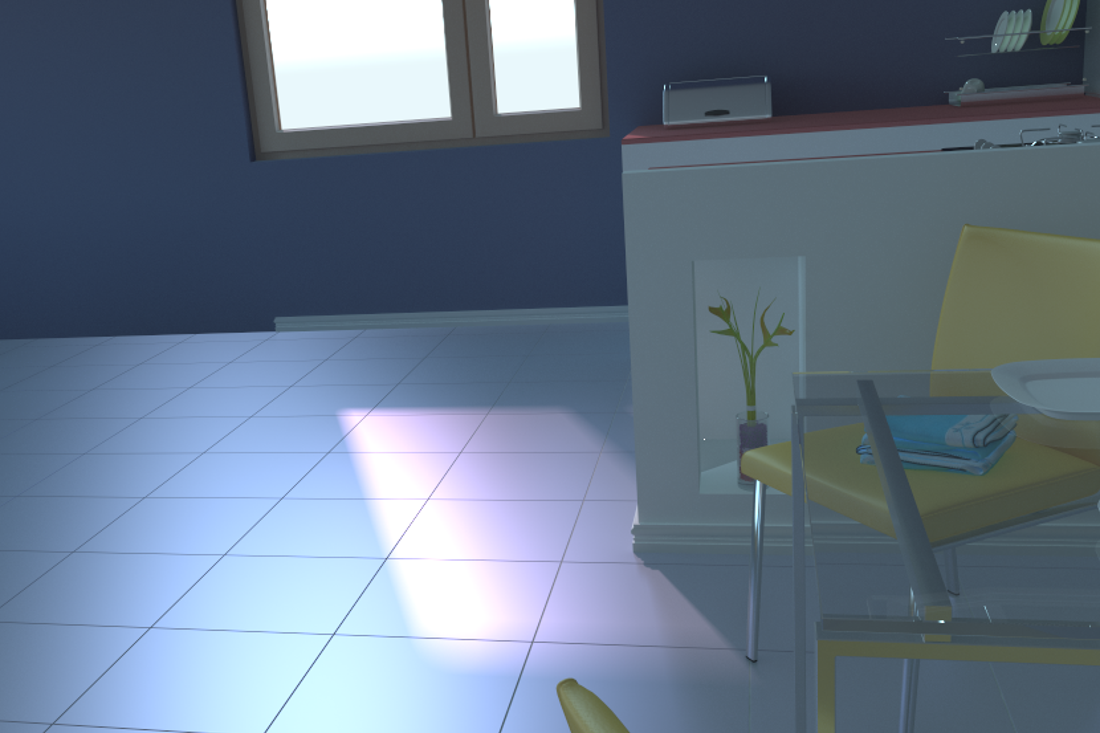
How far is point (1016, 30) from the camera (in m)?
3.897
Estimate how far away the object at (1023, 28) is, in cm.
391.2
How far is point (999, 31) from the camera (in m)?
3.907
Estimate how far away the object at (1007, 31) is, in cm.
392.1
